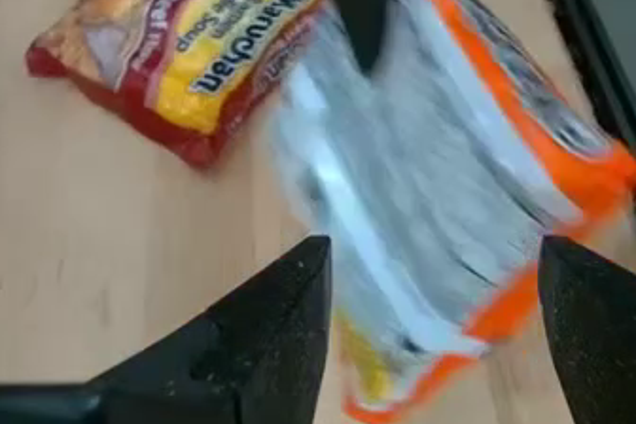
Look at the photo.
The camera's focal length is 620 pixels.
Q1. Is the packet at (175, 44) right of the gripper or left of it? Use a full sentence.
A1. In this image, the packet at (175, 44) sits on the gripper's left.

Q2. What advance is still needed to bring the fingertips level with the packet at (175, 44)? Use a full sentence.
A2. The along-axis distance from the fingertips to the packet at (175, 44) works out to 22 cm.

